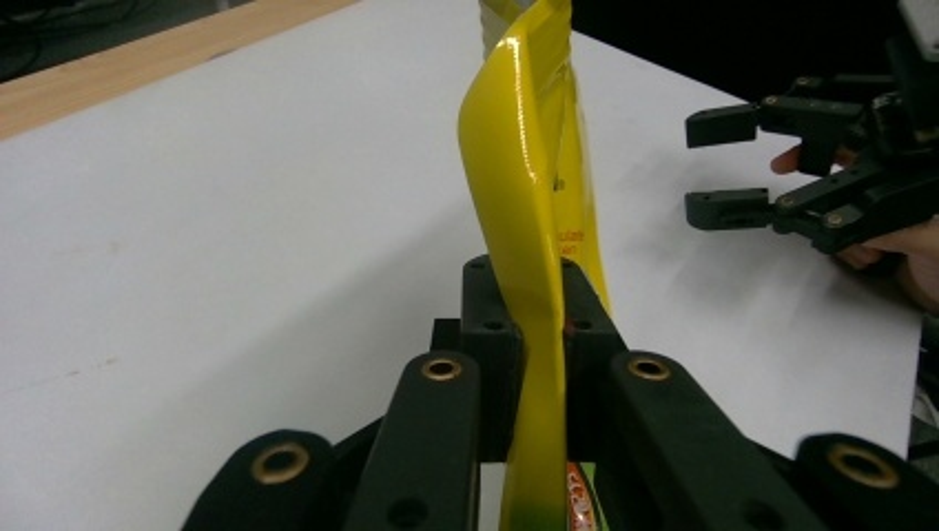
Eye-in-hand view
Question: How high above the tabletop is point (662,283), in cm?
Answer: around 0.0 centimeters

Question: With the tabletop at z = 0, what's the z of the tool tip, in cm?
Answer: around 11.8 centimeters

